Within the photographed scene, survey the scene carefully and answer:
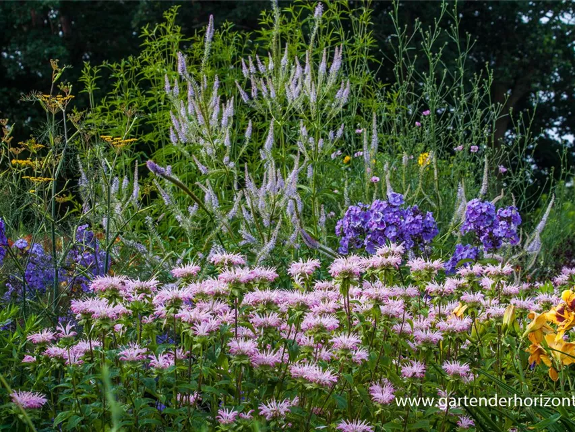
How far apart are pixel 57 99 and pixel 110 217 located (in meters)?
1.02

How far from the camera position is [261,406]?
5.55 ft

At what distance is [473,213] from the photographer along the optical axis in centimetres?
380

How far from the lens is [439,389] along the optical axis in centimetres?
203

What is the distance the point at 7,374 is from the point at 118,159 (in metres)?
3.40

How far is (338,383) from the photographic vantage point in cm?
199

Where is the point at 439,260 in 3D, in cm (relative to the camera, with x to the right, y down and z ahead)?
(57, 17, 246)

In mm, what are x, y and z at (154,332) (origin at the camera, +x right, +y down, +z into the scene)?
(-401, 351, 1979)

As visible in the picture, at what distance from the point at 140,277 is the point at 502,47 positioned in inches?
649

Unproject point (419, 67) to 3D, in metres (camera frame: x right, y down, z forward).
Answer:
(3.12, -3.49, 15.49)

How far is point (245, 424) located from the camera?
5.35ft

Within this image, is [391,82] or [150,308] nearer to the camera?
[150,308]

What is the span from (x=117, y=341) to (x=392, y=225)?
6.06 ft

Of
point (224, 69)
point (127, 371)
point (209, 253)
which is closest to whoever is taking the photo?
point (127, 371)

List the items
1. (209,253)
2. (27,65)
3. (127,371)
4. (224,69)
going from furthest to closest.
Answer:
(27,65) → (224,69) → (209,253) → (127,371)

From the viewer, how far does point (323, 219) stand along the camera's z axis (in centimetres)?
392

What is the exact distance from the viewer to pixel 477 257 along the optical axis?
3.86m

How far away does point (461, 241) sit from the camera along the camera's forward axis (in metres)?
4.61

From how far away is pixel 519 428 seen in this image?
192cm

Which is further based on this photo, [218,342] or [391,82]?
[391,82]

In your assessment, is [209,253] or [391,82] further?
[391,82]

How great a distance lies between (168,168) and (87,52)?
13.5m

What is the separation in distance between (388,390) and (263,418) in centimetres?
39
